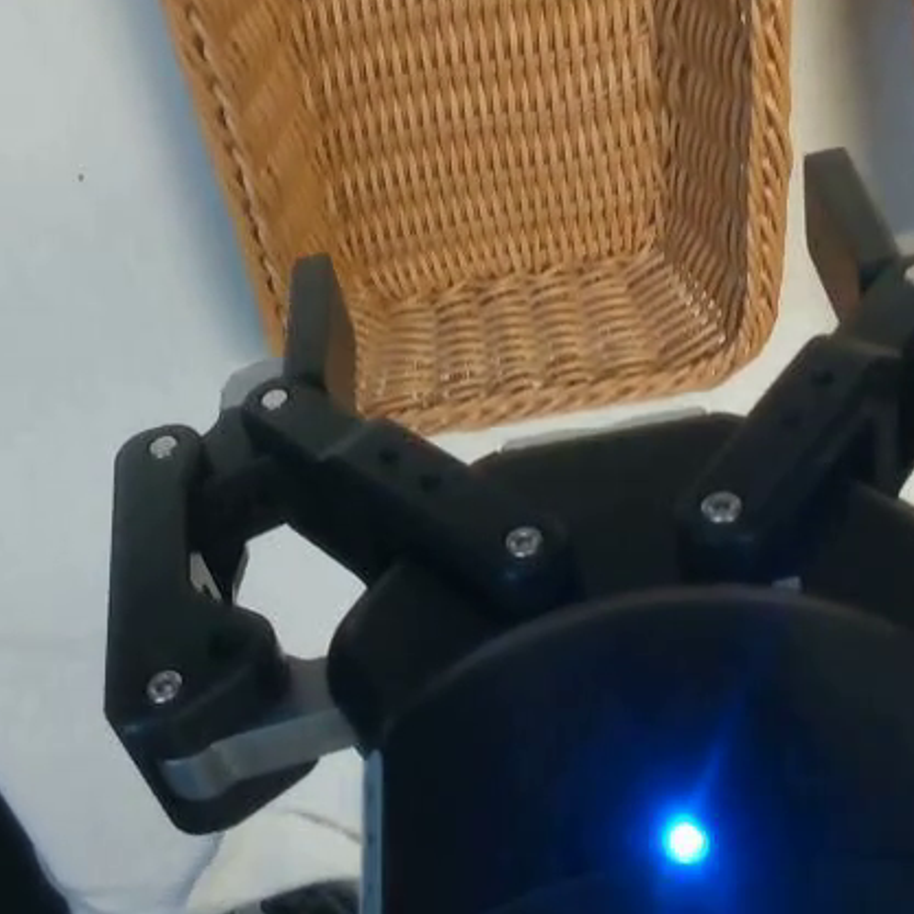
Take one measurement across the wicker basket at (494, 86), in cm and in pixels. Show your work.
Physical size ≈ 20.1 cm
Opposite edges: (211, 147), (787, 147)
Size in pixels = 787 − 211 = 576 px
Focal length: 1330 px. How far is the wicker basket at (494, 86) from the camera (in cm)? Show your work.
Distance from the camera = focal length × physical size ÷ size in pixels = 1330 × 20.1 ÷ 576 = 46.4 cm
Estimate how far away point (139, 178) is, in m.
0.535
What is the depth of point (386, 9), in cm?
48.2
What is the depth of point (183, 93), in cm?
51.0
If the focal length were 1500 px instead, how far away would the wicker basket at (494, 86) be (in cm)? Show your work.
Distance from the camera = focal length × physical size ÷ size in pixels = 1500 × 20.1 ÷ 576 = 52.3 cm
